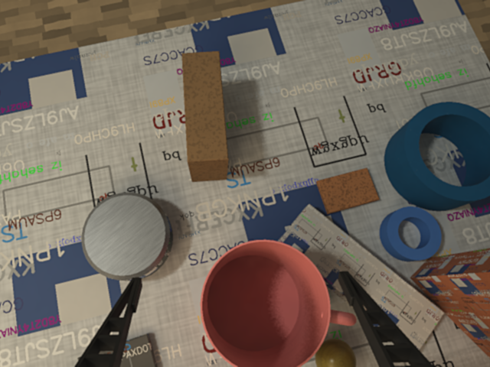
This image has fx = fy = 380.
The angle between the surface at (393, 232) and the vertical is 90°.
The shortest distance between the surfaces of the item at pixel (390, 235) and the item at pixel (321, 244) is 1.9cm.
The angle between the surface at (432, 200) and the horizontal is 90°.
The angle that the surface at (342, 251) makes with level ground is 0°.
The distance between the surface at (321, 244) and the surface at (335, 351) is 9.7cm.
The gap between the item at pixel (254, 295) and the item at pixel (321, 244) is 1.3cm.
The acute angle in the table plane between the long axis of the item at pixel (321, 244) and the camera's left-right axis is 40°.
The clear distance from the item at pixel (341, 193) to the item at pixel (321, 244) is 1.0cm.
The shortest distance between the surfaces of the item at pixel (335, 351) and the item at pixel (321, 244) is 3.2cm.
